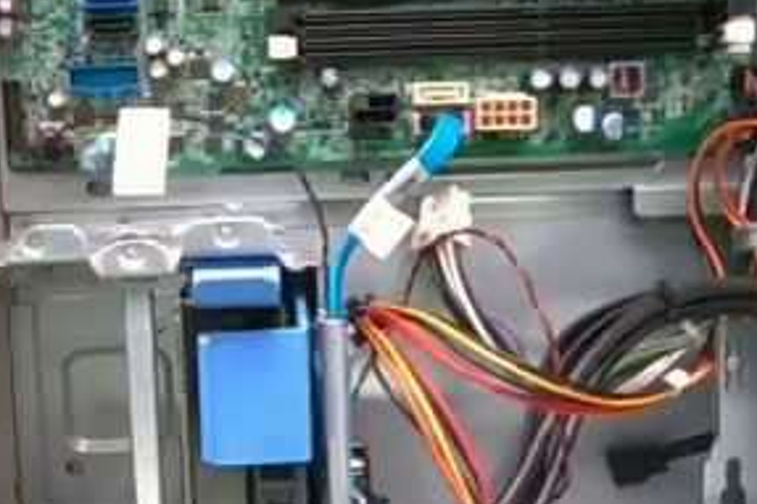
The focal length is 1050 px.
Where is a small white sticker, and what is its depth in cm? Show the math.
Location: (143, 127)
Opposite edges: (138, 195), (145, 108)
Span in the image = √((145 − 138)² + (195 − 108)²) = 87 px
Actual span ≈ 2.4 cm
Depth = focal length × actual span ÷ span in the image = 1050 × 2.4 ÷ 87 = 29.0 cm
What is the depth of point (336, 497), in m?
0.212
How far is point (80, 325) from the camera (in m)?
0.352
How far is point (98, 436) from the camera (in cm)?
35.6
